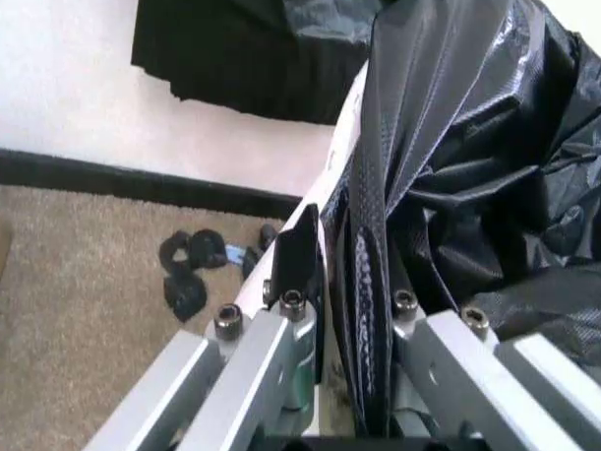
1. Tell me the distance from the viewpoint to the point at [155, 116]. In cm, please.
45.0cm.
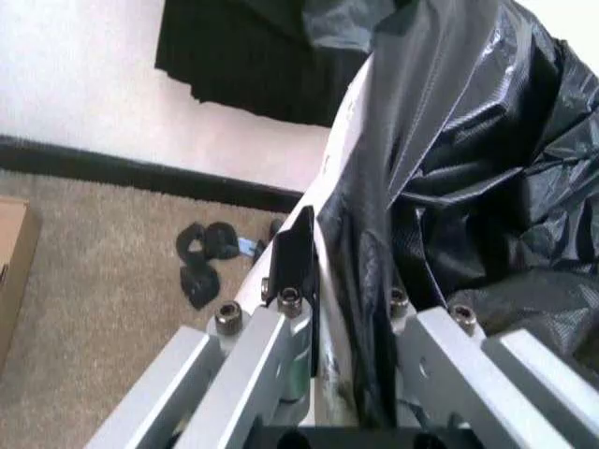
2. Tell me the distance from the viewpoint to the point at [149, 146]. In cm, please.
47.7cm.
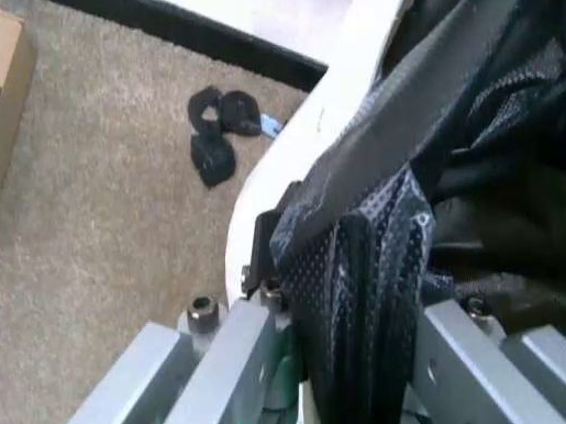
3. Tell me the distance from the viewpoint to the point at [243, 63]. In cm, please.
55.6cm.
